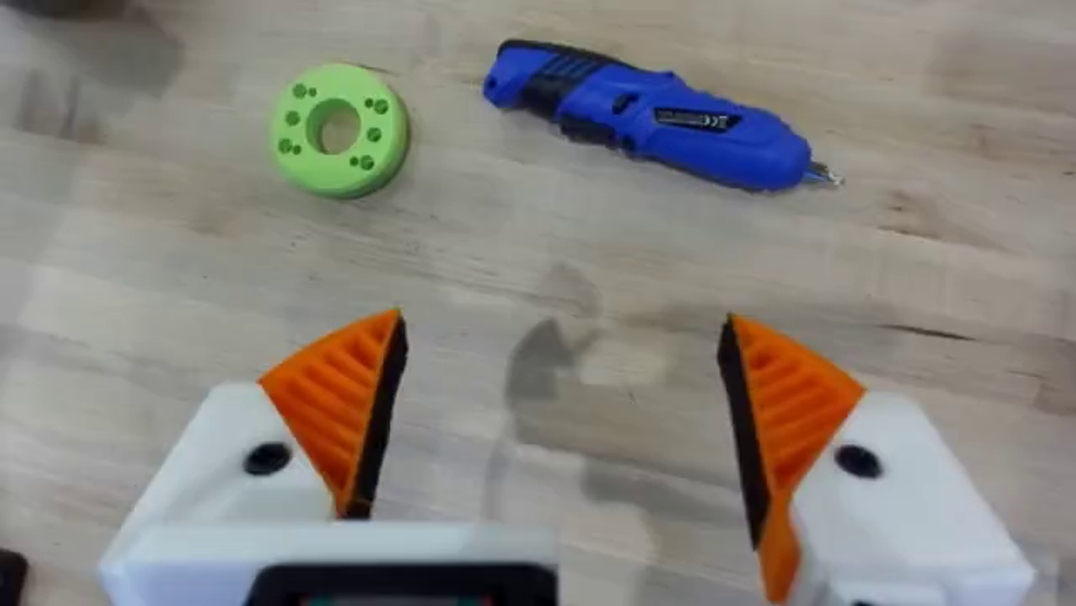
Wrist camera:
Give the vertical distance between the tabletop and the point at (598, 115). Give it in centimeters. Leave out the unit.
3.4
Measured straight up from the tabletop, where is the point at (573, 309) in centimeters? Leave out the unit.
0.0
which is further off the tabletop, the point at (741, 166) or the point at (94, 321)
point at (741, 166)
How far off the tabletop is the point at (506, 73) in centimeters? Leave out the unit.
3.4
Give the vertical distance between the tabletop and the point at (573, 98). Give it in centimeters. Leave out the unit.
3.4
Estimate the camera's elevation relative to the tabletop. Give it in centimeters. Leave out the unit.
40.2
